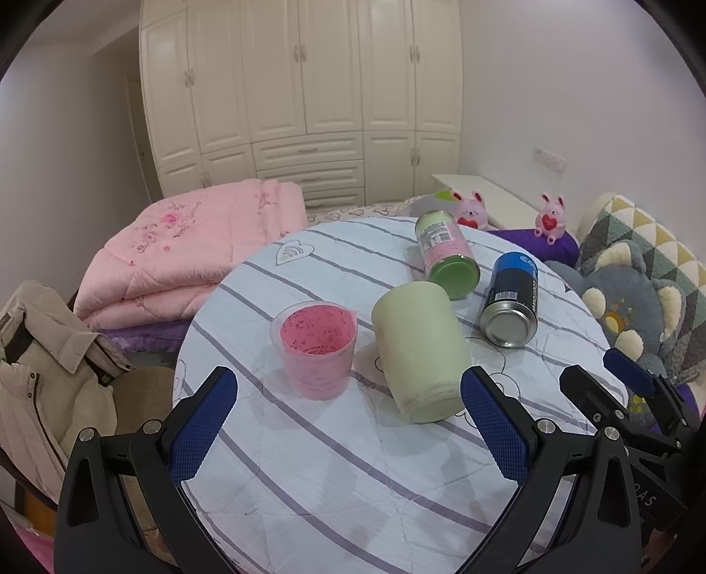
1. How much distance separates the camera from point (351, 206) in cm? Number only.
207
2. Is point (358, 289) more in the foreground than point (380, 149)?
Yes.
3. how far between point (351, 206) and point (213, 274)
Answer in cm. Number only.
151
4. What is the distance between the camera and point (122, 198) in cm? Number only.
209
